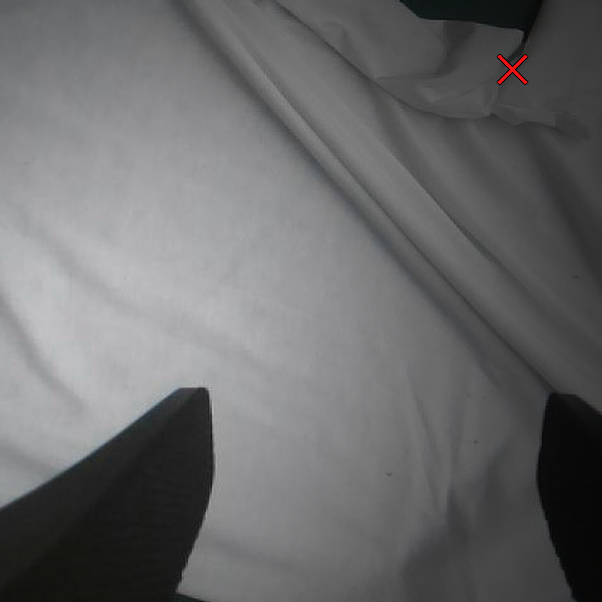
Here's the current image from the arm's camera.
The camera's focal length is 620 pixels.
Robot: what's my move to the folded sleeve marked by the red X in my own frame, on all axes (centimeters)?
right by 8.3 centimeters / up by 5.5 centimeters / forward by 29.1 centimeters

